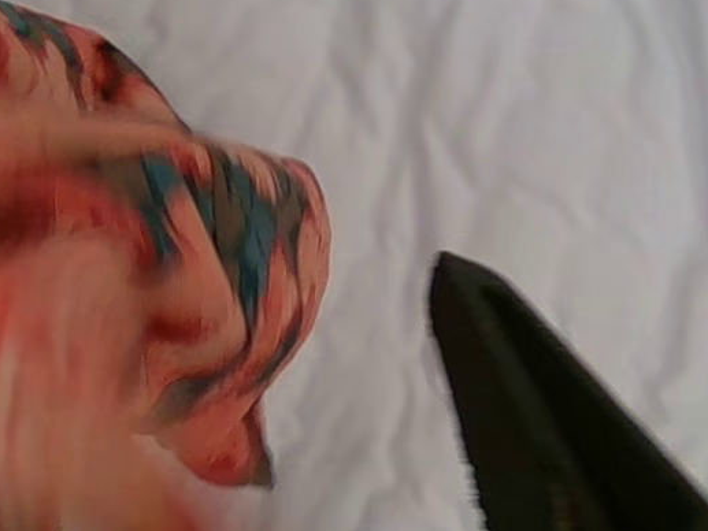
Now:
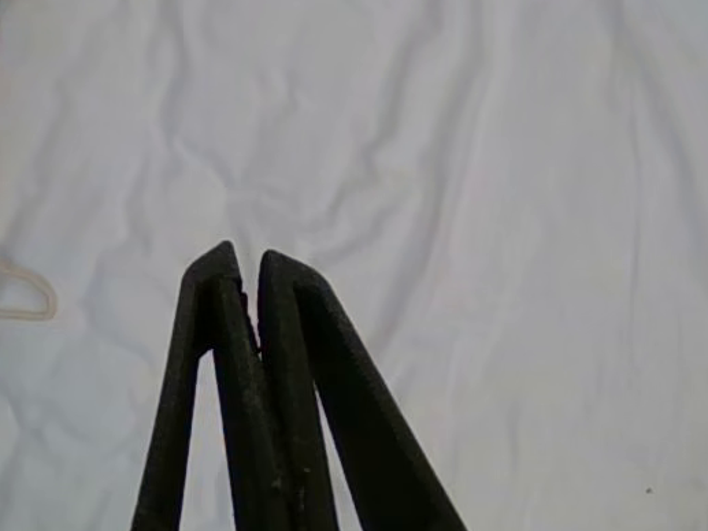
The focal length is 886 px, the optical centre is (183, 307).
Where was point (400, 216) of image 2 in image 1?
[695, 457]
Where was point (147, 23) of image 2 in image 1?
[406, 264]
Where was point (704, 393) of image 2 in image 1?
out of view
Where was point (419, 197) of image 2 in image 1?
out of view
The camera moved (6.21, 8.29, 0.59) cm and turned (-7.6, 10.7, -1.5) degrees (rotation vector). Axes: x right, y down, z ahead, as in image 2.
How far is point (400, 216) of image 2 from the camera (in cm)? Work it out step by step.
In image 1: (695, 457)
Lens distortion: small
With the camera's turn undone = (695, 457) rotated by (7.6, -10.7, 1.5) degrees = (486, 340)
Disparity in y = 340 - 216 = 124 px
Pixels from centre = 340 - 307 = 33 px
Depth = (focal length * move down - pixels from centre * move ahead) / disparity = (886 * 8.29 - 33 * 0.59) / 124 = (7344.94 - 19.47) / 124 = 7325.47 / 124 = 59.1 cm
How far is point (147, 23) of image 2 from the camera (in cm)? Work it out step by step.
In image 1: (406, 264)
Lens distortion: small
With the camera's turn undone = (406, 264) rotated by (7.6, -10.7, 1.5) degrees = (240, 151)
Disparity in y = 151 - 23 = 128 px
Pixels from centre = 151 - 307 = -156 px
Depth = (focal length * move down - pixels from centre * move ahead) / disparity = (886 * 8.29 - (-156) * 0.59) / 128 = (7344.94 - (-92.04)) / 128 = 7436.98 / 128 = 58.1 cm
